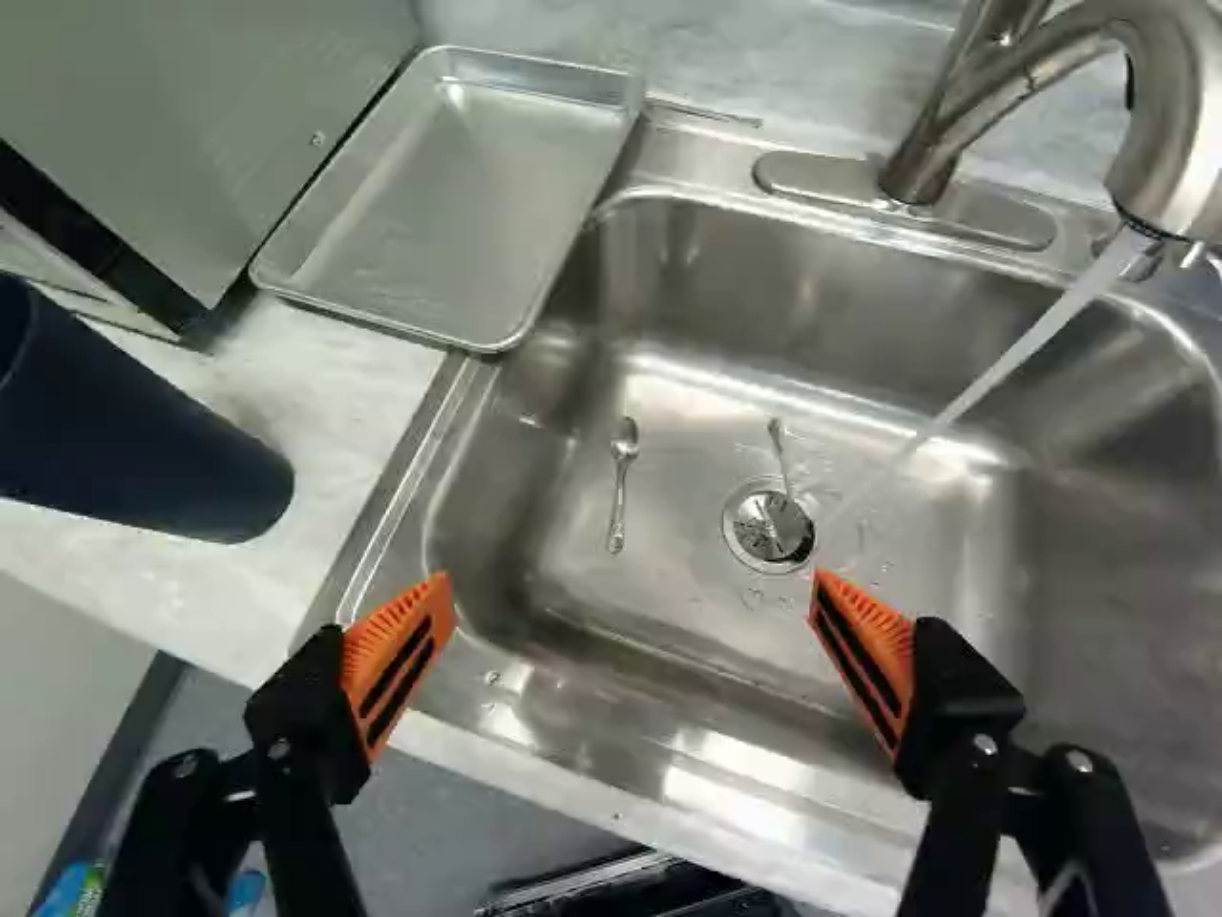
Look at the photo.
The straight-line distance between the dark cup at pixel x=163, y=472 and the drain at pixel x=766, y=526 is 0.50 m.
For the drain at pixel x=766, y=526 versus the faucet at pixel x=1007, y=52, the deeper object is the drain.
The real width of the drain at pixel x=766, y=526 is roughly 0.11 m.
